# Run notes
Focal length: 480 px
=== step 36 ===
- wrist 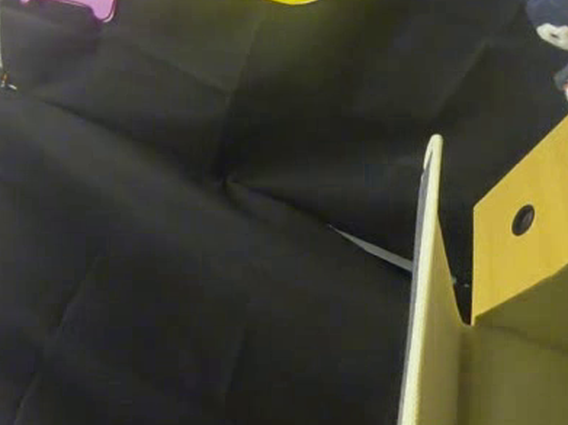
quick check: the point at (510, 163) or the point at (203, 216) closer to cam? point at (510, 163)
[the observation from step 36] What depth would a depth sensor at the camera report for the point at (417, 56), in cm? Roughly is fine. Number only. 76
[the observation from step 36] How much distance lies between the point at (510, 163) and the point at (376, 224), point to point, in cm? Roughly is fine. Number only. 37
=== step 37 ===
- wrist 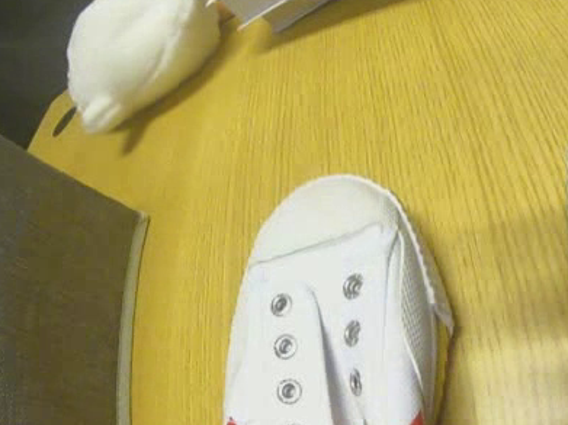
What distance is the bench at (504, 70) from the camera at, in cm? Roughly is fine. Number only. 23
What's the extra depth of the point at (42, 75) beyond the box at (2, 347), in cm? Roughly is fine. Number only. 64
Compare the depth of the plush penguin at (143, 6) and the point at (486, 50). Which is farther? plush penguin at (143, 6)
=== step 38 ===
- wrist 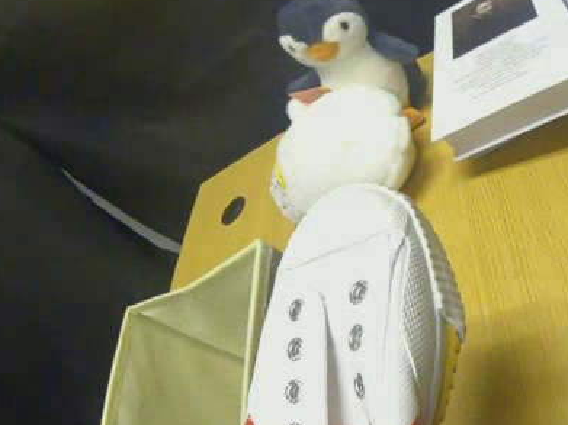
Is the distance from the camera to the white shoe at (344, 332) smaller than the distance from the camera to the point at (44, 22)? Yes.
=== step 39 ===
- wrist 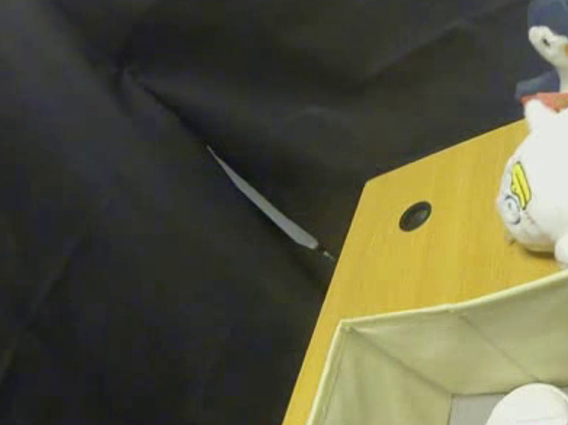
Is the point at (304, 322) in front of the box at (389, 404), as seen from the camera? No.
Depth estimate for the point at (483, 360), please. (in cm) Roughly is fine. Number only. 30
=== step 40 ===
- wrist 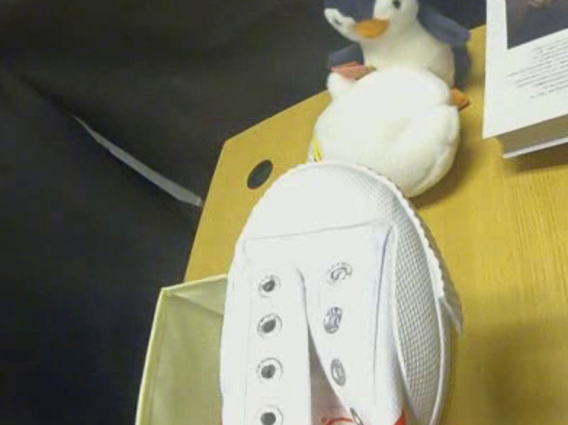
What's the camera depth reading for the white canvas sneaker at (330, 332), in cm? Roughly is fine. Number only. 14
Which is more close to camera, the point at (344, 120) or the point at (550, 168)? point at (550, 168)
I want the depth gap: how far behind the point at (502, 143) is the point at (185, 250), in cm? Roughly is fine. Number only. 77
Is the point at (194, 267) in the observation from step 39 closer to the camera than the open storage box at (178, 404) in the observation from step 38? No.
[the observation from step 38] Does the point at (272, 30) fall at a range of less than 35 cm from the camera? No.
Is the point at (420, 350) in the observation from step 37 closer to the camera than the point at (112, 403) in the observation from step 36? Yes.
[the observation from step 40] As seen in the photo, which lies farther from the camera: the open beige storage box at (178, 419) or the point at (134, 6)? point at (134, 6)
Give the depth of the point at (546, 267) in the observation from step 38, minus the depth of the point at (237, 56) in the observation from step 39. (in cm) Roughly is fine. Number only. -50
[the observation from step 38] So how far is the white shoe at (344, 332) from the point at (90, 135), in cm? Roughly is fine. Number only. 98
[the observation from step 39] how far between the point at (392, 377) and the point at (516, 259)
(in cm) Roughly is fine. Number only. 24
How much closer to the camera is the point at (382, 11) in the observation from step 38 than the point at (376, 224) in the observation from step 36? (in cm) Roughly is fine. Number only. 41
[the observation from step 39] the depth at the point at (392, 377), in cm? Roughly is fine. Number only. 32
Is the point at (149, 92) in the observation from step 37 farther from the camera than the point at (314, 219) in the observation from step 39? No.
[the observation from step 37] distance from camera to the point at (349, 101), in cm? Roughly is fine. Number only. 29
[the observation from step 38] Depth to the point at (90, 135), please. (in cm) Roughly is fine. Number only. 99
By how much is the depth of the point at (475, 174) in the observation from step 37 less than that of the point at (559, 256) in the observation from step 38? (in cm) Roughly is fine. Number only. 12
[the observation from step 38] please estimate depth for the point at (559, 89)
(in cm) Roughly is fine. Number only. 33
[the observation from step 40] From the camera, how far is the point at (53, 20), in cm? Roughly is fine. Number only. 78
